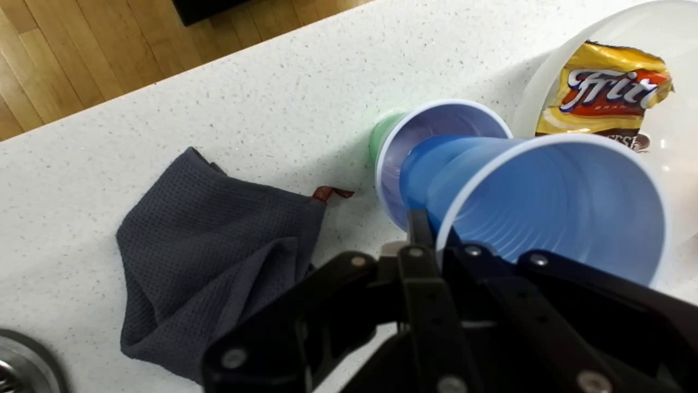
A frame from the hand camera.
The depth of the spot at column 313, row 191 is 36.8cm.
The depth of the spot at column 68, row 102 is 114.3cm.
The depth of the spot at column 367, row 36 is 33.9cm.
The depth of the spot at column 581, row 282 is 10.9cm.
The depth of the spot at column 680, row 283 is 45.6cm.
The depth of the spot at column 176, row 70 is 116.1cm.
